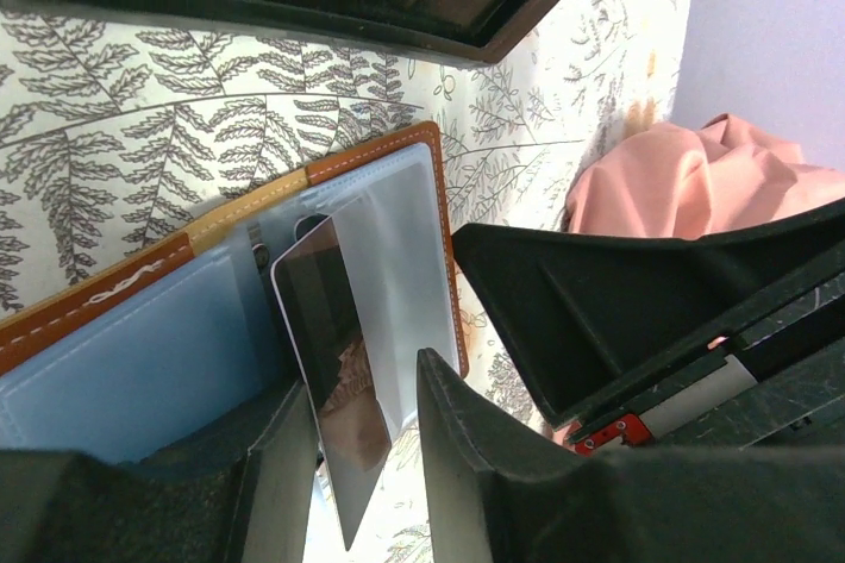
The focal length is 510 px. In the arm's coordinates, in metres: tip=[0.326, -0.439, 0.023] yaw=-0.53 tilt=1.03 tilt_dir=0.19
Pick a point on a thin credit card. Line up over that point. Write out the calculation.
Thin credit card: pixel (307, 270)
Spot straight below the gripper: (357, 350)
Error right in the image ~ -0.020 m
Error up in the image ~ 0.029 m
Image right, in the arm's axes = (cos(yaw), sin(yaw)) = (cos(-0.53), sin(-0.53)) = (0.863, -0.506)
Image up, in the arm's axes = (-sin(yaw), cos(yaw)) = (0.506, 0.863)
Move = error right * image right + error up * image up = -0.020 * (0.863, -0.506) + 0.029 * (0.506, 0.863) = (-0.003, 0.035) m
Goal = tip + move = (0.326, -0.439) + (-0.003, 0.035) = (0.323, -0.404) m
Distance to move = sqrt((-0.003)**2 + 0.035**2) = 0.035 m
Already lined up (within 0.02 m)? 0.035 >= 0.02, so no
